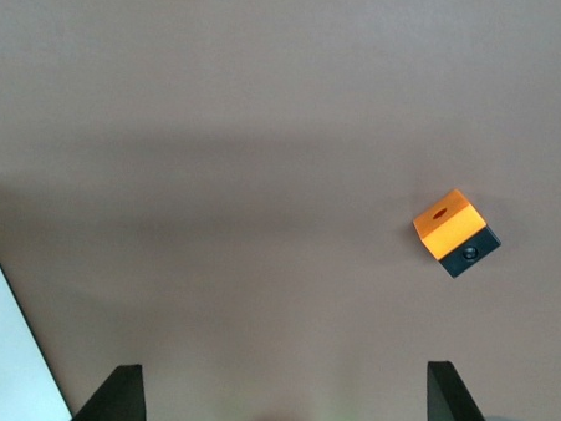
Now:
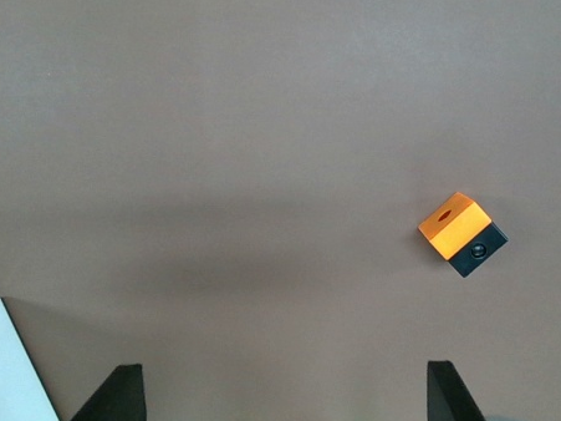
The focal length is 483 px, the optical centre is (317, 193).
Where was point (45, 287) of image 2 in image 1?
[41, 256]
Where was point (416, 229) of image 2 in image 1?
[410, 224]
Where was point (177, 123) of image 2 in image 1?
[173, 103]
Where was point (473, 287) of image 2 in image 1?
[462, 285]
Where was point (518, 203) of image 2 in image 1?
[516, 204]
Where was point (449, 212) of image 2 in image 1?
[445, 210]
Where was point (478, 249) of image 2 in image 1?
[470, 251]
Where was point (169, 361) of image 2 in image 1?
[161, 334]
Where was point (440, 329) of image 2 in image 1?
[428, 321]
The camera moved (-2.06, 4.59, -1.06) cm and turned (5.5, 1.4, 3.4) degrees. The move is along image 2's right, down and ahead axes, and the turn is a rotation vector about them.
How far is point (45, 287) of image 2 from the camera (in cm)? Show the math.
In image 1: (41, 256)
Lens distortion: small
Corrected for the turn = (41, 256) rotated by (-5.5, -1.4, -3.4) degrees = (25, 322)
Parallax in y = 322 - 287 = 35 px
Pixels from centre = 322 - 193 = 129 px
Depth = (focal length × move down - pixels from centre × move ahead) / parallax = (483 × 4.59 - 129 × (-1.06)) / 35 = (2216.97 - (-136.74)) / 35 = 2353.71 / 35 = 67.2 cm
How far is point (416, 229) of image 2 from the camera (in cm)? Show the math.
In image 1: (410, 224)
Lens distortion: small
Corrected for the turn = (410, 224) rotated by (-5.5, -1.4, -3.4) degrees = (402, 265)
Parallax in y = 265 - 229 = 36 px
Pixels from centre = 265 - 193 = 72 px
Depth = (focal length × move down - pixels from centre × move ahead) / parallax = (483 × 4.59 - 72 × (-1.06)) / 36 = (2216.97 - (-76.32)) / 36 = 2293.29 / 36 = 63.7 cm
